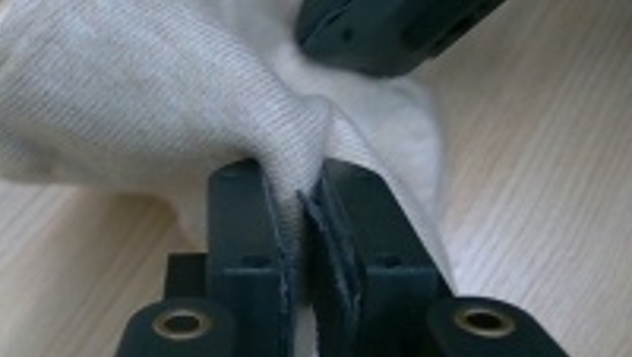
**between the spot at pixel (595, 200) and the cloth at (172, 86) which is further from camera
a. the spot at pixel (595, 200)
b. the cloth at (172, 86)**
a

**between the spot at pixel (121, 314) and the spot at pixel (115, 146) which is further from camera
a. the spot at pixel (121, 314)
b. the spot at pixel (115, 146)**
a

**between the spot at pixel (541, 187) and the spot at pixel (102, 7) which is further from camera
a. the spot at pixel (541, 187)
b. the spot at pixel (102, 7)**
a

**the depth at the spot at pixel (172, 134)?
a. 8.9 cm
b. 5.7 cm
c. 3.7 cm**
a

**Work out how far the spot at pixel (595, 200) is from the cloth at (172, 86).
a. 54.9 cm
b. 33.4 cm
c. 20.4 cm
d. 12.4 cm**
d

